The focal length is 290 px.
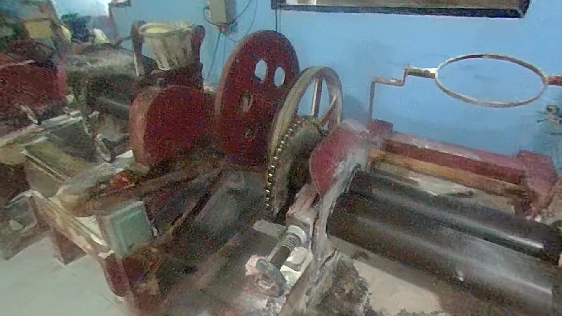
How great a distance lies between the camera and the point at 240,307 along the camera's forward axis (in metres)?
0.666

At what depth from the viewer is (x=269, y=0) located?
197.8cm

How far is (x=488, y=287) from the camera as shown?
98.6 cm

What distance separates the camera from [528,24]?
1373mm

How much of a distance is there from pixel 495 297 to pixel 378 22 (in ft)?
5.231

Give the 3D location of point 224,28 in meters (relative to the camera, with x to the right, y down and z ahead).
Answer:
(-0.436, -1.002, 2.206)

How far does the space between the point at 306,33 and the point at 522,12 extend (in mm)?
1183

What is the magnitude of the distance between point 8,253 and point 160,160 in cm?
166.5

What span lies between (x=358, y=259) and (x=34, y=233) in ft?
6.958

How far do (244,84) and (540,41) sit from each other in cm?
142.3

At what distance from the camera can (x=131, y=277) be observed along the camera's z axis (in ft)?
4.521

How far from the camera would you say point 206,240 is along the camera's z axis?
1.666m

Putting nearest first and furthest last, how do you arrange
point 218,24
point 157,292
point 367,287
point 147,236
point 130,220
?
point 367,287
point 130,220
point 147,236
point 157,292
point 218,24

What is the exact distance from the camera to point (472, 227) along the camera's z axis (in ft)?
3.722

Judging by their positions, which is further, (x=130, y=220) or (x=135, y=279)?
(x=135, y=279)

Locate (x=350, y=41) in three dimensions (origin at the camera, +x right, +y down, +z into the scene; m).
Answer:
(0.474, -0.792, 1.951)

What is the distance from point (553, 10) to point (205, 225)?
2012 millimetres

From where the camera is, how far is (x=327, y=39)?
198.9 centimetres

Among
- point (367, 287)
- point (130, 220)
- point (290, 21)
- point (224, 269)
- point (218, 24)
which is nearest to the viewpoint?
point (367, 287)

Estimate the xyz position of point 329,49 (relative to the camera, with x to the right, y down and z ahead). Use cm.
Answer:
(33.8, -76.2, 200.7)

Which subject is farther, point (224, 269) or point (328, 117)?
point (224, 269)

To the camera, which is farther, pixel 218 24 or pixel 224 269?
pixel 218 24

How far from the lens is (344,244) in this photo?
1.178m
